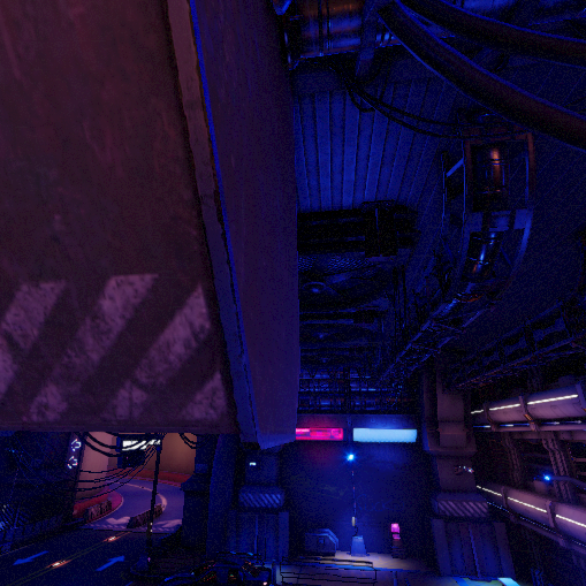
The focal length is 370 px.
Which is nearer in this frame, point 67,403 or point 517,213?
point 67,403

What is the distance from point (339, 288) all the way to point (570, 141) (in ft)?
34.6

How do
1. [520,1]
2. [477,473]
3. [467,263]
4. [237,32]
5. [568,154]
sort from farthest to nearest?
[477,473] > [568,154] > [467,263] > [520,1] > [237,32]

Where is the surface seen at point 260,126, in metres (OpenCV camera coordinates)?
(-0.20, -1.04, 2.21)

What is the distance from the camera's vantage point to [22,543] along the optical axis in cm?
2583

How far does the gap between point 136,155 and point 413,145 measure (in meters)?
7.21

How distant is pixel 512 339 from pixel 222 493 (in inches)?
798

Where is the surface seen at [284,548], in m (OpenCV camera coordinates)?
(-0.62, 15.83, 23.95)

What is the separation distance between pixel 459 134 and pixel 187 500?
2956 cm

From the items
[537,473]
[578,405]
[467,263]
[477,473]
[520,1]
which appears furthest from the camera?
[477,473]

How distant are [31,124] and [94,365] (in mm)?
1036

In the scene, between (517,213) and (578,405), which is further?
(578,405)

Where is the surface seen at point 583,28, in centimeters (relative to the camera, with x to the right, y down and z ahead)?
(356, -329, 465)

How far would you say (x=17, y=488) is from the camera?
1136 inches

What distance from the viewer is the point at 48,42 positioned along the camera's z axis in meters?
1.11

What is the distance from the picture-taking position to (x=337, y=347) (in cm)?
1916

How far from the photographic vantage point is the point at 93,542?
27.4m

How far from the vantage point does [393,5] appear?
3.07 meters

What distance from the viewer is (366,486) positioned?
28150mm

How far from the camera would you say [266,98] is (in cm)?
253

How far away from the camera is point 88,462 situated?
36894 mm

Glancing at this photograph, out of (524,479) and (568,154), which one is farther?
(524,479)

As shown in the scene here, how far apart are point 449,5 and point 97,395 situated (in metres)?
4.17
